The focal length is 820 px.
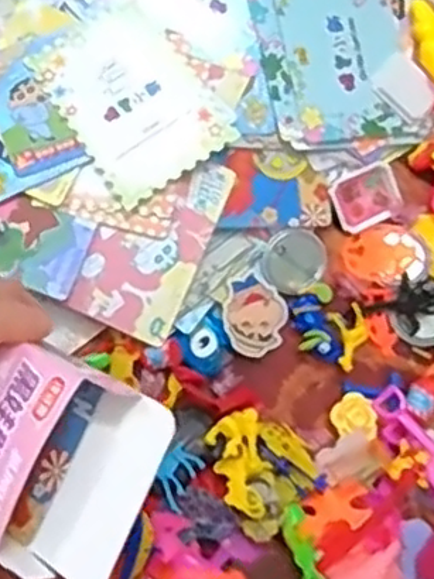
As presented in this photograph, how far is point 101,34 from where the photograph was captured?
371 mm

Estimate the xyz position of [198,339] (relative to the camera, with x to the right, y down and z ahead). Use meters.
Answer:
(-0.009, 0.021, 0.376)

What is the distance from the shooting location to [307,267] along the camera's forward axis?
39.2 cm

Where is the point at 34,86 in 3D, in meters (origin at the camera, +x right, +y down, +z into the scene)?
(-0.085, -0.094, 0.364)

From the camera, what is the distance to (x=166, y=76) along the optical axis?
37.2cm

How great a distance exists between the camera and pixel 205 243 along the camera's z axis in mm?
372

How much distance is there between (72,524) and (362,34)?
0.26 m

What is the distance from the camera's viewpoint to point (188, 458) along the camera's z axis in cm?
36.5

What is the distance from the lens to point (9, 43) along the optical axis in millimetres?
367

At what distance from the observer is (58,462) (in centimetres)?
30.4

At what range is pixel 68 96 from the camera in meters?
0.36

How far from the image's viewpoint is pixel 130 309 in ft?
1.20

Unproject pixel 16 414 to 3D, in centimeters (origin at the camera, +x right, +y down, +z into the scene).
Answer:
(-7.1, 4.3, 29.0)

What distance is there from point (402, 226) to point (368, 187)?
24mm

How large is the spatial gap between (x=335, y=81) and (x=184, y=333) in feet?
0.46

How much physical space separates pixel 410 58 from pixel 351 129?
5.3cm
